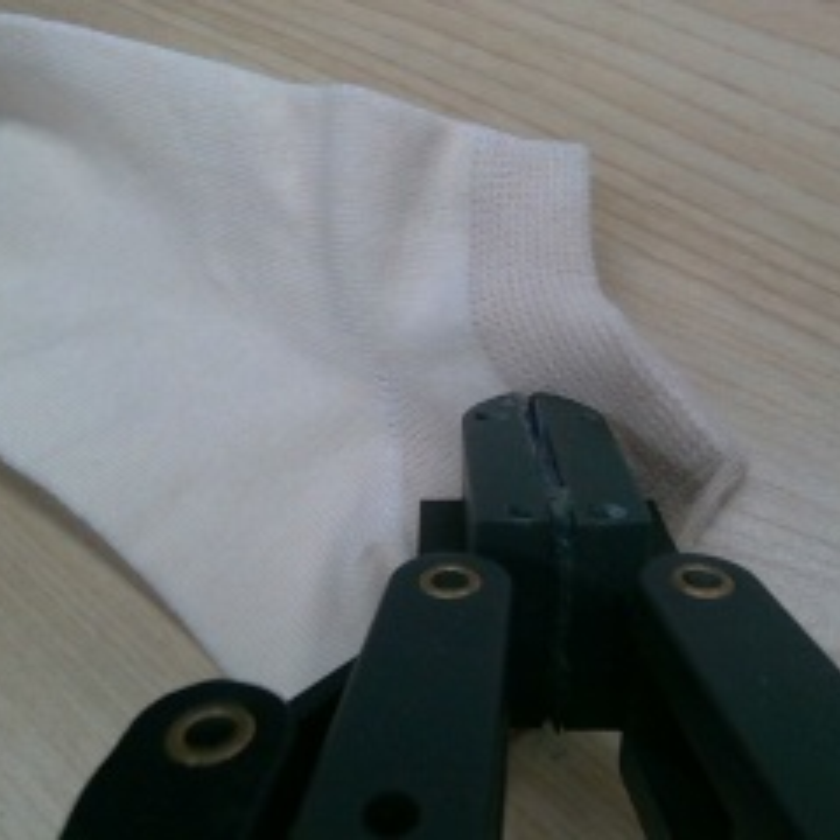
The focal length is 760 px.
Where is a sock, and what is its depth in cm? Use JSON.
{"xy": [201, 316], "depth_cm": 13.1}
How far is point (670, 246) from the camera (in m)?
0.129
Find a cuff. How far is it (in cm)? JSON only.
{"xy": [603, 330], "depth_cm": 9.5}
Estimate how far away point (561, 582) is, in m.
0.078
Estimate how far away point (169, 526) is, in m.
0.121
